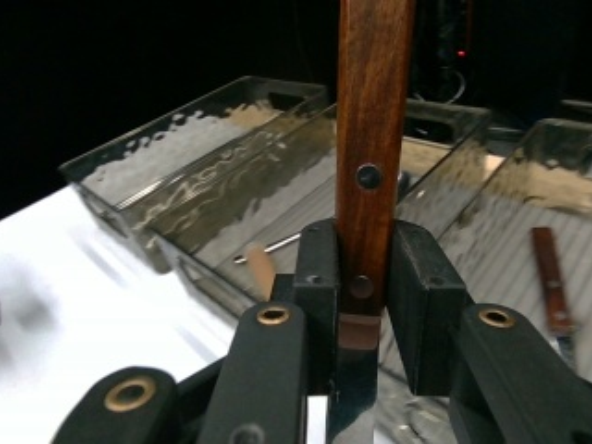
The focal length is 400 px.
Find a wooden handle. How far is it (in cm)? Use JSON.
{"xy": [374, 34], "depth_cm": 7.5}
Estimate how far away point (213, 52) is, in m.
0.97
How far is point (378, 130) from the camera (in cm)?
8.0
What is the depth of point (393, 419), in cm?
20.4
